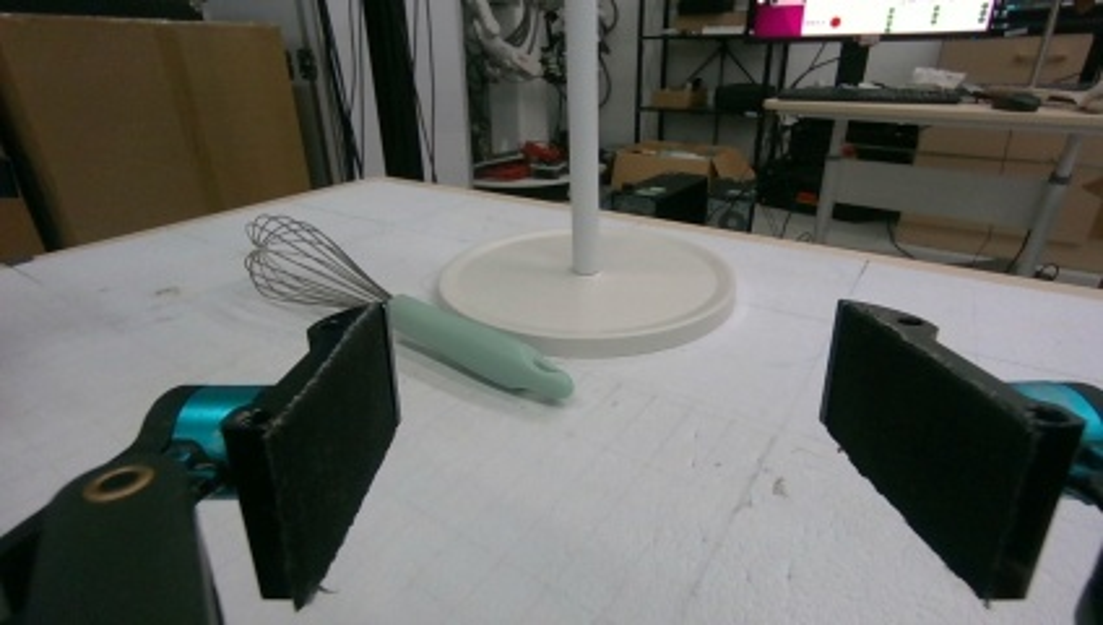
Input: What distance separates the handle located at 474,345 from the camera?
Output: 29.3 centimetres from the camera.
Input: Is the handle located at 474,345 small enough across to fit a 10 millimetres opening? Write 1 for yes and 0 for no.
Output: 0
